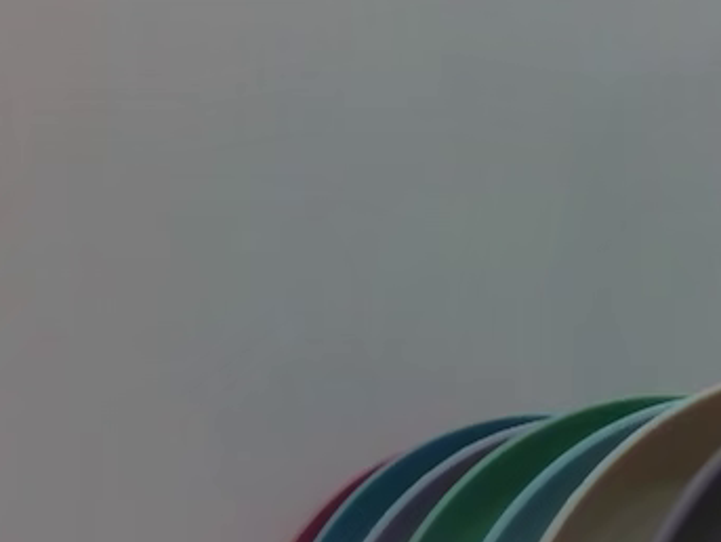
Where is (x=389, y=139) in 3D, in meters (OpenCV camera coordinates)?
(0.011, -0.048, 0.464)

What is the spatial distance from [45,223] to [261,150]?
0.08 meters

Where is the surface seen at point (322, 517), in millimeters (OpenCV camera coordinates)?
(-12, 76, 396)

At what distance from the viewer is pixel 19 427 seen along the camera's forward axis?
1.385 ft

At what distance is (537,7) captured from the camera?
47.7 cm

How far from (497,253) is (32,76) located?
172mm

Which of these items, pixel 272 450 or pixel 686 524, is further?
pixel 272 450

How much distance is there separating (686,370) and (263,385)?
0.15 m

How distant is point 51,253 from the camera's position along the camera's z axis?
43.3 centimetres

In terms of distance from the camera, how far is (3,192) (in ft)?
1.42

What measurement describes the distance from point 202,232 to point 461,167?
0.318 feet

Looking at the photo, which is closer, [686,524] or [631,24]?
[686,524]

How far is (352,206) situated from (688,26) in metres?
0.15

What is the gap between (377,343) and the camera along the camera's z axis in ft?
1.48

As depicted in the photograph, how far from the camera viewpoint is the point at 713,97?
0.47 metres

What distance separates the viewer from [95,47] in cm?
44.6

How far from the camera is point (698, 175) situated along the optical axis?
47.2 cm

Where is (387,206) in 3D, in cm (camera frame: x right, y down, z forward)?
(1.0, -2.3, 46.0)

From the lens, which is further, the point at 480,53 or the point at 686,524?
the point at 480,53

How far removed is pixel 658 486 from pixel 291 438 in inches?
8.08

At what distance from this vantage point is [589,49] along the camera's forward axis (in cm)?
47.6
